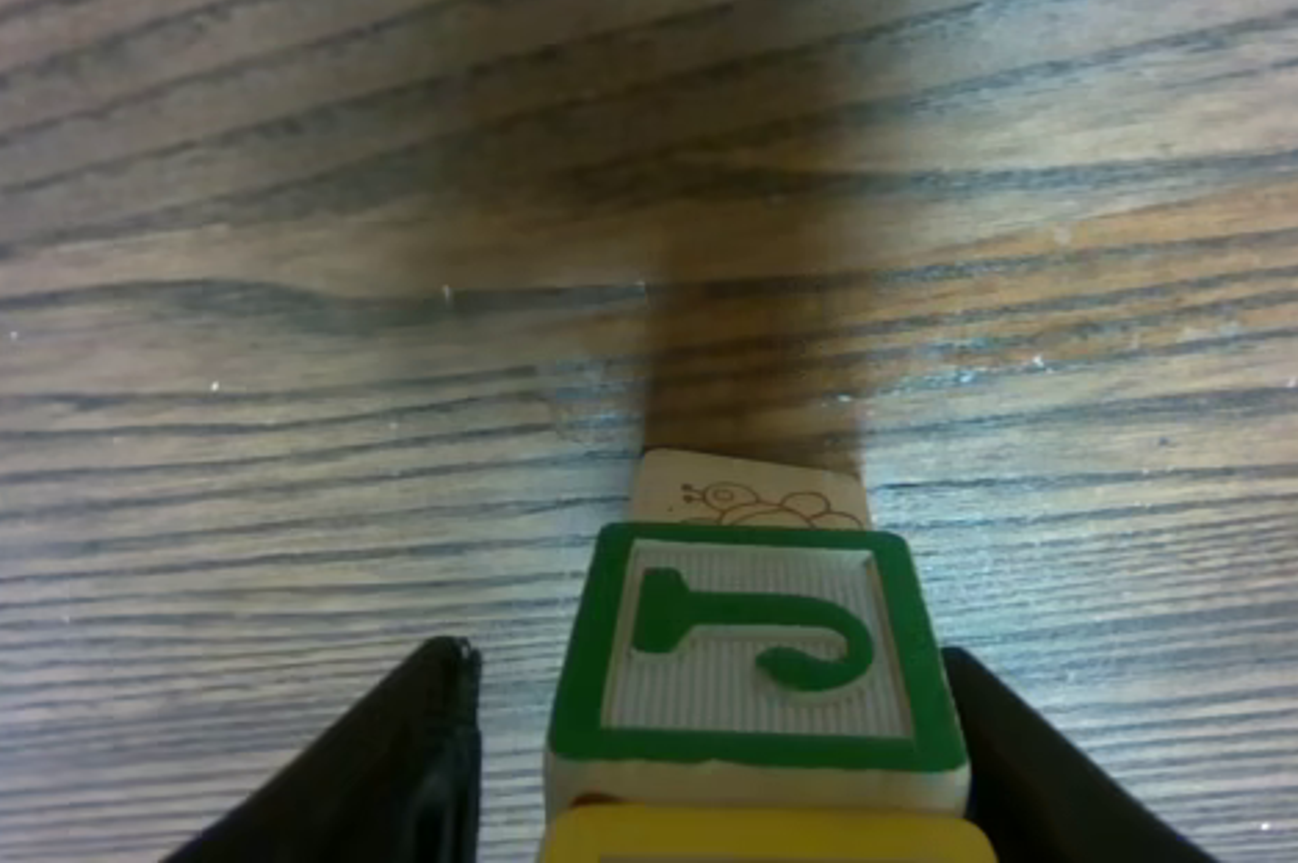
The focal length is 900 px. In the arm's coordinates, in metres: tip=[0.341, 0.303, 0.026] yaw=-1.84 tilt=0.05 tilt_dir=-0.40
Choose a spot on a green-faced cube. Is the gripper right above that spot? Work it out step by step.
Green-faced cube: pixel (754, 687)
Where the gripper would land: (724, 532)
Error right in the picture ≈ 0.003 m
Error up in the picture ≈ 0.015 m (measured parallel to the ground, though from here the point appears below the landing spot)
Picture right, in the arm's axes = (cos(yaw), sin(yaw)) = (cos(-1.84), sin(-1.84)) = (-0.266, -0.964)
Picture up, in the arm's axes = (-sin(yaw), cos(yaw)) = (0.964, -0.266)
Move = error right × picture right + error up × picture up = 0.003 × (-0.266, -0.964) + 0.015 × (0.964, -0.266) = (0.014, -0.007) m
Goal = tip + move = (0.341, 0.303) + (0.014, -0.007) = (0.355, 0.296) m
Length of the move = √(0.014² + (-0.007)²) = 0.016 m
Lined up (within 0.02 m)? 0.016 < 0.02, so yes
